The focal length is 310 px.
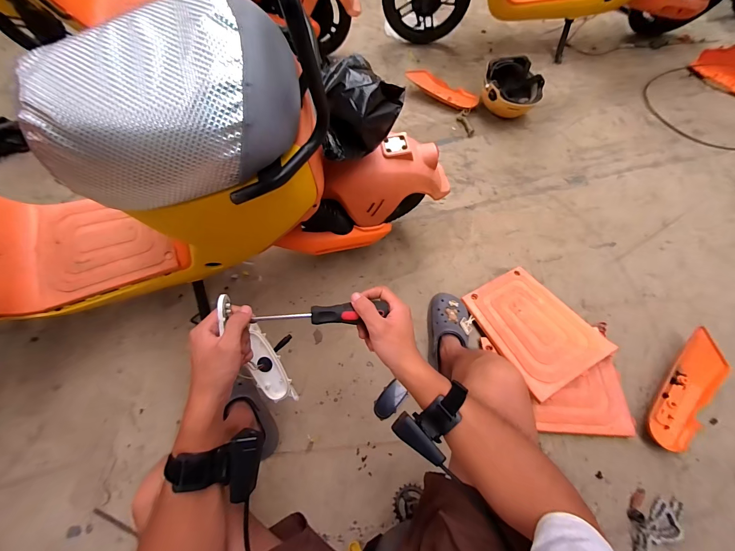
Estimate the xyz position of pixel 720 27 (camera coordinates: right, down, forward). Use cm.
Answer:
(178.4, -125.5, 158.8)

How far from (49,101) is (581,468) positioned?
1.19 metres

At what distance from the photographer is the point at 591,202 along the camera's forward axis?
3.621ft

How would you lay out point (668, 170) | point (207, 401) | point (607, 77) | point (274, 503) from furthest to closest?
point (607, 77), point (668, 170), point (274, 503), point (207, 401)

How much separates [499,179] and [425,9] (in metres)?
0.87

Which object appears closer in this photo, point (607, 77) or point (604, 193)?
point (604, 193)

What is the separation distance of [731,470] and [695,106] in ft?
4.58

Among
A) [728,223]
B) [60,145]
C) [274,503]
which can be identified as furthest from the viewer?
[728,223]

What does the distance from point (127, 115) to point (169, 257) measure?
0.45m

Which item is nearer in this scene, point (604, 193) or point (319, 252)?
point (319, 252)

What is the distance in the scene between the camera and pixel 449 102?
51.42 inches

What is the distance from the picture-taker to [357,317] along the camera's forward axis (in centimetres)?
41.2

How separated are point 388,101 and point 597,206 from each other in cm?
94.7

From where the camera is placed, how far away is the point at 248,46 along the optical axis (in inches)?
14.90

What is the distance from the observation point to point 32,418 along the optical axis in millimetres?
871

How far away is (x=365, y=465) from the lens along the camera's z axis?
2.534 feet

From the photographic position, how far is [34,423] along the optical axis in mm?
861

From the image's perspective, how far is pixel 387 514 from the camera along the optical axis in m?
0.73

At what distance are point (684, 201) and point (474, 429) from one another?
129.6 cm

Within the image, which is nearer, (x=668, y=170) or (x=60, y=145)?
(x=60, y=145)

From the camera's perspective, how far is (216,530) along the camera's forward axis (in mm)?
338

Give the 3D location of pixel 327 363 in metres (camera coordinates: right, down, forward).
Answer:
(-0.113, 0.248, 0.880)

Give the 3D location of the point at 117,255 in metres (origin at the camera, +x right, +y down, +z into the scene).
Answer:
(-0.628, -0.051, 0.789)
